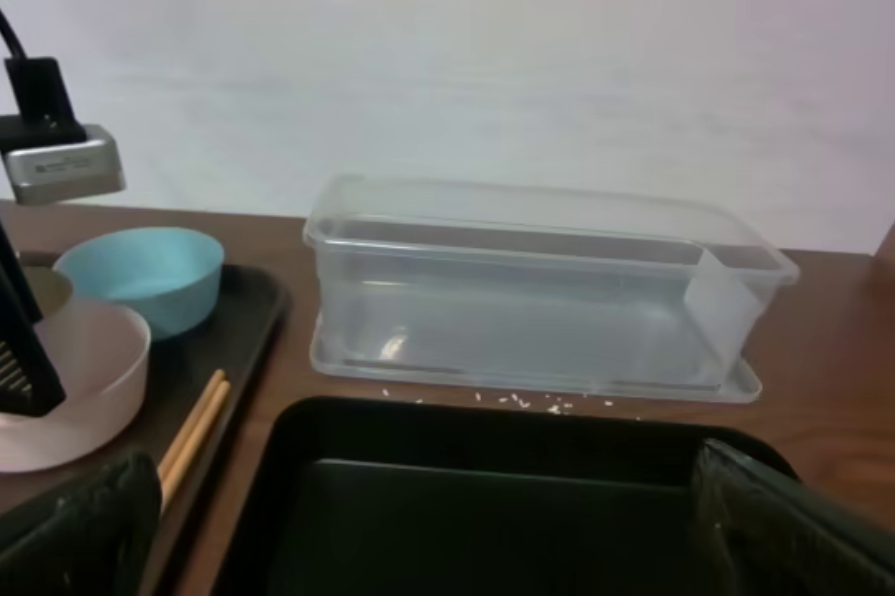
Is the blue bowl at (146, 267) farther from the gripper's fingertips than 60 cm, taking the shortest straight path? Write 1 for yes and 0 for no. 0
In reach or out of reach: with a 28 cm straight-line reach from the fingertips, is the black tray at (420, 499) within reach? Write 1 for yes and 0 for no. 1
